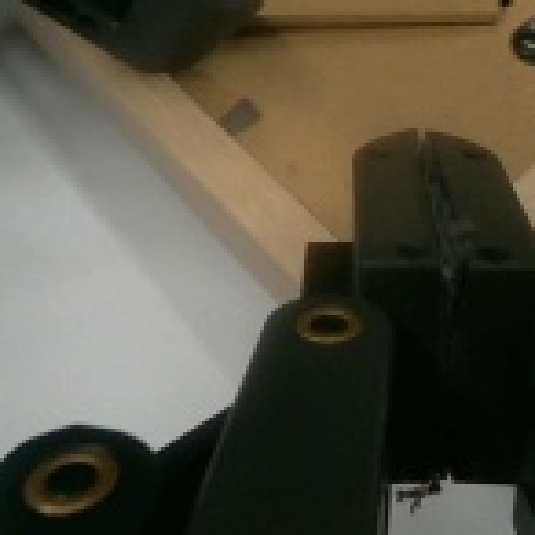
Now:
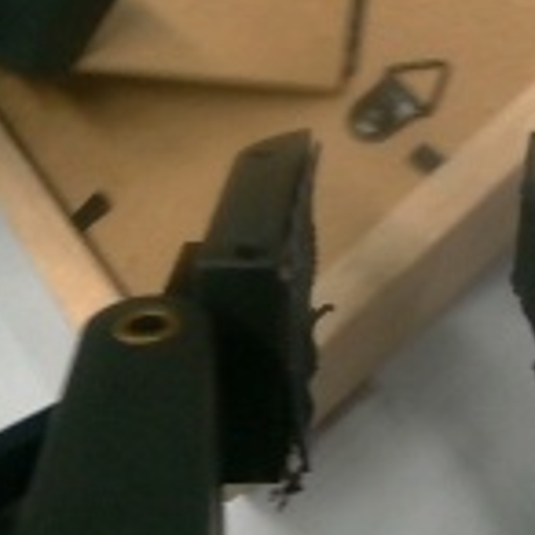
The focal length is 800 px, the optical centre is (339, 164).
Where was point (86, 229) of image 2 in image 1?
[237, 133]
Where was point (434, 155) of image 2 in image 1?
out of view
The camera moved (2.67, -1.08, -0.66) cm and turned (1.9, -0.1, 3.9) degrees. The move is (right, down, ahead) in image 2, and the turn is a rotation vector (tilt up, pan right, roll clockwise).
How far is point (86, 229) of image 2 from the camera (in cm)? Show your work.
Same point in image 1: (237, 133)
Lens distortion: small
Without the rotation = (237, 133) rotated by (-1.9, 0.1, -3.9) degrees = (238, 166)
Disparity in x = 238 − 86 = 152 px
Pixels from centre = 238 − 339 = -101 px
Depth = (focal length × move right − pixels from centre × move ahead) / disparity = (800 × 2.67 − (-101) × (-0.66)) / 152 = (2136 − 66.66) / 152 = 2069.34 / 152 = 13.6 cm
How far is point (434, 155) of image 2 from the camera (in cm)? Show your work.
Same point in image 1: out of view, so can't triangulate
Depth ≈ 13.0 cm
